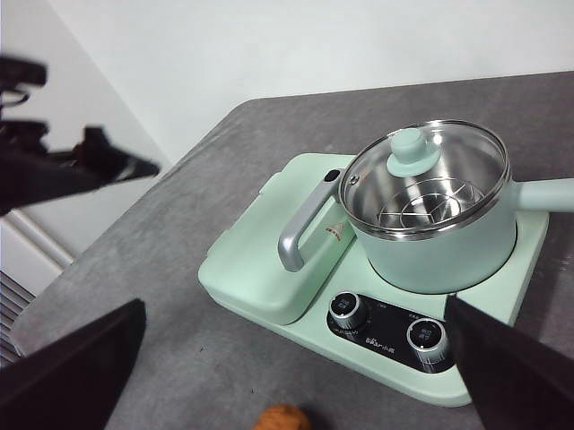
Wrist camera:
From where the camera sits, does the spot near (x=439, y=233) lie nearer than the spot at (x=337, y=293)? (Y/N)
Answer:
Y
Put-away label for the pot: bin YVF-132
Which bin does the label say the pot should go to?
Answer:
The label says bin YVF-132.
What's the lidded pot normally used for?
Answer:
Cooking food
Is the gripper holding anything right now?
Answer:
No, nothing is visible in the gripper.
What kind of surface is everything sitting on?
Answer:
It's all on a dark grey, matte surface.
